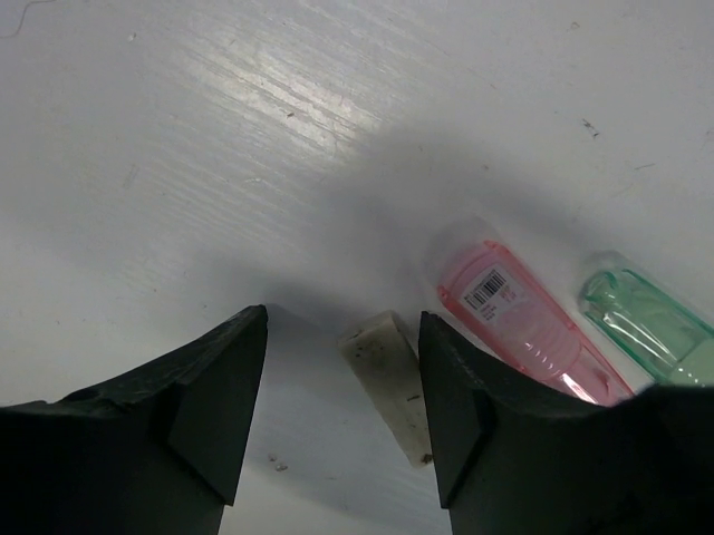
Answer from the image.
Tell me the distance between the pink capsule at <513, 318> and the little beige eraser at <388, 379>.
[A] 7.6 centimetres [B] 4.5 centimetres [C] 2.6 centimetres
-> B
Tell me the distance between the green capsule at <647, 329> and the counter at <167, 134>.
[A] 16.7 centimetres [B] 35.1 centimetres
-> A
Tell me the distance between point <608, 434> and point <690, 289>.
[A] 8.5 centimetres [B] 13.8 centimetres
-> B
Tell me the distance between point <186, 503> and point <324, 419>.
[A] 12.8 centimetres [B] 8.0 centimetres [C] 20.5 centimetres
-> B
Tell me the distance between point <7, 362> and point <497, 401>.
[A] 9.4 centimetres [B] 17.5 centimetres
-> B
